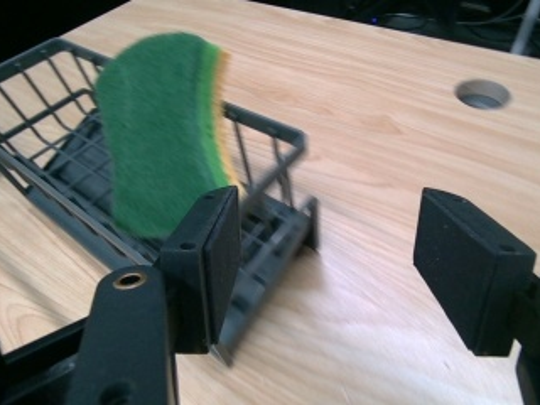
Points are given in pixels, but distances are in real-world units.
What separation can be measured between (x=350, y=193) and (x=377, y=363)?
4.94 inches

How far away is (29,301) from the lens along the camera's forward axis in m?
0.260

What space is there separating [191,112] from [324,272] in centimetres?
13.0

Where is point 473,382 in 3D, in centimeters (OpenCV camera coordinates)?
(10.7, 9.5, 18.5)

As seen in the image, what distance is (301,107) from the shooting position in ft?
1.176

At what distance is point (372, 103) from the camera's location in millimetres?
348

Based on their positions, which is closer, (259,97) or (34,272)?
(34,272)

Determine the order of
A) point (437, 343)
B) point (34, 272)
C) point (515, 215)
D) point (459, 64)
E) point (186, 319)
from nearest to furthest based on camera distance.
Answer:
point (186, 319), point (437, 343), point (515, 215), point (34, 272), point (459, 64)

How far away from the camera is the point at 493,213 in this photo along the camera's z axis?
249mm

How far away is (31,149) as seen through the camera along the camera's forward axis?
1.215 feet

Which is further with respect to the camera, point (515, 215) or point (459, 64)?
point (459, 64)

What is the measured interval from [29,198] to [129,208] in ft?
0.539

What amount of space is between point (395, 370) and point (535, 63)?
355mm

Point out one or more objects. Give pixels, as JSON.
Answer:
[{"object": "dark wire basket", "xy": [17, 76]}]

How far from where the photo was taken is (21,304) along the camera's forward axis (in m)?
0.259

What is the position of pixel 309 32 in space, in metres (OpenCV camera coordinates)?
(0.050, -0.213, 0.457)

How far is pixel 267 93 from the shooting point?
0.381m

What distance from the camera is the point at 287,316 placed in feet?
0.734
